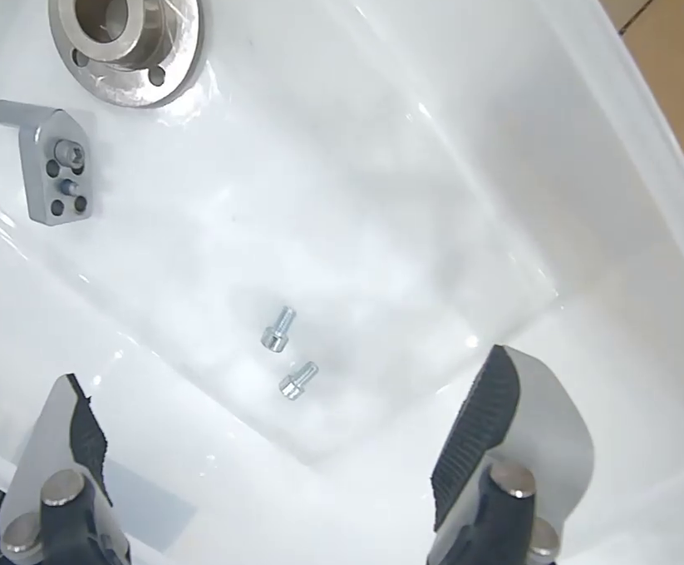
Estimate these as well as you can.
1. How distant is the round metal flange near 127,22 from the grey bracket near 54,163 in millimetres? Leave out the unit.
64
2. Estimate the true distance between the spot at 465,226 and the spot at 633,76. In millimetres, please. Leave out the unit.
84
3. Which object, the round metal flange near 127,22 or the spot at 12,296, has more distance to the camera?
spot at 12,296
4. Report the depth value at the grey bracket near 54,163. In millimetres, please. Leave out the unit.
158
5. Between the spot at 415,487 and the spot at 12,296, how far is it in millimetres? Leave out the unit.
269
